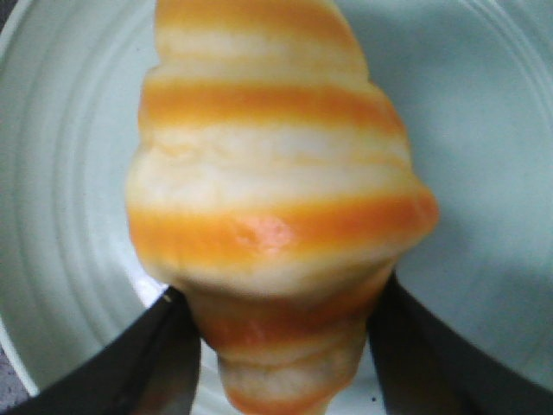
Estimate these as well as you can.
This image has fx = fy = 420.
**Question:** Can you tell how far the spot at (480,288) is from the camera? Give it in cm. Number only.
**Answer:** 13.6

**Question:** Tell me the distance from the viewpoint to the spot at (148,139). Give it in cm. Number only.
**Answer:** 10.3

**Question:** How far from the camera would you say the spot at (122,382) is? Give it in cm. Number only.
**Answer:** 7.1

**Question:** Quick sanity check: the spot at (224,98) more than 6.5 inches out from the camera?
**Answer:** Nope

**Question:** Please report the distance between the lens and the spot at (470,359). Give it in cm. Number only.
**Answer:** 7.5

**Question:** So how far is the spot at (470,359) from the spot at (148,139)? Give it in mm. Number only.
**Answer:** 82

